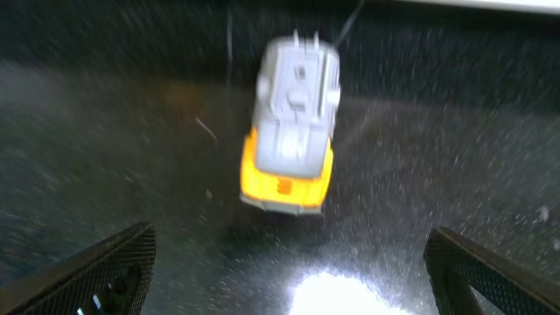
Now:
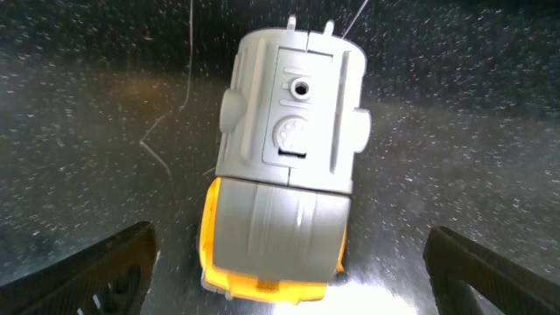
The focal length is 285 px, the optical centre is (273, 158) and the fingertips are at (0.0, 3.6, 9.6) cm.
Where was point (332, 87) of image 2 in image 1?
[318, 71]
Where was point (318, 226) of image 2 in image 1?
[311, 144]
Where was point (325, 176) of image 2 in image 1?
[314, 118]
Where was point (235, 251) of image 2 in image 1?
[267, 160]
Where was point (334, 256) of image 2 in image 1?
[320, 161]
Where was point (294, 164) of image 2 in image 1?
[299, 113]
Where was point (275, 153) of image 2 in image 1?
[288, 107]
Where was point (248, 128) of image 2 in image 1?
[273, 94]
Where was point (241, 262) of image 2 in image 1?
[270, 165]
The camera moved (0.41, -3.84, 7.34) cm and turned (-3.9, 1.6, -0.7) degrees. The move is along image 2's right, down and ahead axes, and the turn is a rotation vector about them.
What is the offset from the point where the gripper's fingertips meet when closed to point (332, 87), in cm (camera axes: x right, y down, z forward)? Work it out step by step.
In image 1: (318, 71)
Lens distortion: small
Corrected for the turn = (318, 71) rotated by (3.9, -1.6, 0.7) degrees = (312, 50)
Disparity in y = 50 - 87 = -37 px
Pixels from centre = 50 - 158 = -108 px
Depth = (focal length * move down - pixels from centre * move ahead) / disparity = (285 * (-3.84) - (-108) * 7.34) / (-37) = (-1094.4 - (-792.72)) / (-37) = -301.68 / (-37) = 8.2 cm
Right of the camera = (x - centre x) * depth / focal length = (332 - 273) * 8.2 / 285 = 1.7 cm
Down from the camera = (y - centre y) * depth / focal length = (87 - 158) * 8.2 / 285 = -2.0 cm
From the fingertips = (right, down, depth) - fingertips = (1.7, -2.0, 8.2) - (0.0, 3.6, 9.6) = (1.7, -5.6, -1.4) cm
Between the fingers? no
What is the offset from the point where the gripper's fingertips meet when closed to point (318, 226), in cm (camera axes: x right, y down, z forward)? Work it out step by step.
In image 1: (311, 144)
Lens distortion: small
Corrected for the turn = (311, 144) rotated by (3.9, -1.6, 0.7) degrees = (303, 125)
Disparity in y = 125 - 226 = -101 px
Pixels from centre = 125 - 158 = -33 px
Depth = (focal length * move down - pixels from centre * move ahead) / disparity = (285 * (-3.84) - (-33) * 7.34) / (-101) = (-1094.4 - (-242.22)) / (-101) = -852.18 / (-101) = 8.4 cm
Right of the camera = (x - centre x) * depth / focal length = (318 - 273) * 8.4 / 285 = 1.3 cm
Down from the camera = (y - centre y) * depth / focal length = (226 - 158) * 8.4 / 285 = 2.0 cm
From the fingertips = (right, down, depth) - fingertips = (1.3, 2.0, 8.4) - (0.0, 3.6, 9.6) = (1.3, -1.6, -1.2) cm
Between the fingers? no
